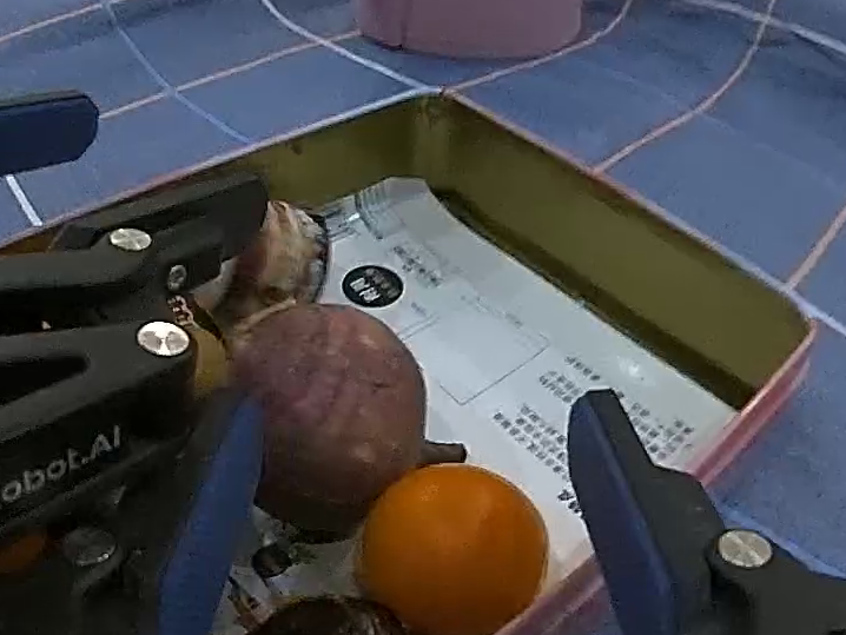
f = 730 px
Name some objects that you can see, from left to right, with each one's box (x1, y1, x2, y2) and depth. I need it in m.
purple round fruit: [233, 304, 464, 536]; 0.137 m
white printed paper: [319, 178, 734, 571]; 0.206 m

